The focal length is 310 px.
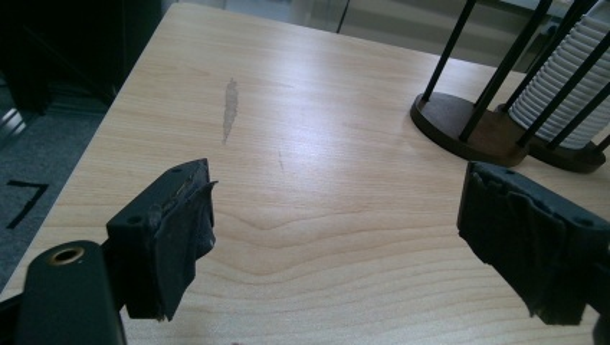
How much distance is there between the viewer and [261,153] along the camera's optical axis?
7.76 inches

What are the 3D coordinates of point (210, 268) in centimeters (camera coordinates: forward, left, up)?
(13.0, 3.9, -4.0)

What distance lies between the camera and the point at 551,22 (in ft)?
4.926

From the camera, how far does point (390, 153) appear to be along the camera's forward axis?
234 millimetres

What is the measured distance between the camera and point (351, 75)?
336 millimetres

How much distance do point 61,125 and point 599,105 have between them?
1.429m

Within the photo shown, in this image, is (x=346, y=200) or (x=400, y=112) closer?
(x=346, y=200)

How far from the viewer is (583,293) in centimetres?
6.7

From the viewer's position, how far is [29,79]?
1073 mm

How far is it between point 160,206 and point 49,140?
4.292ft

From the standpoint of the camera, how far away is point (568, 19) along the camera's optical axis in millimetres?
278

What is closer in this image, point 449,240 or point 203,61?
point 449,240

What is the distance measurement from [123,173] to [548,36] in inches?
79.39

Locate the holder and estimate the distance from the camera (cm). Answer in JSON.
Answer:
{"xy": [466, 130], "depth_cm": 24.9}

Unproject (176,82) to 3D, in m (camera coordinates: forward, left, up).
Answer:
(0.236, 0.098, 0.069)

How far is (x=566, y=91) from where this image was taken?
24.2 cm

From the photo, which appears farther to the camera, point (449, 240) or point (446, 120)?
point (446, 120)

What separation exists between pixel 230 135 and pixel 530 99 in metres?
0.290

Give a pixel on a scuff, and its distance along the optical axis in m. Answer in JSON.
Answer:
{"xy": [230, 108], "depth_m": 0.227}
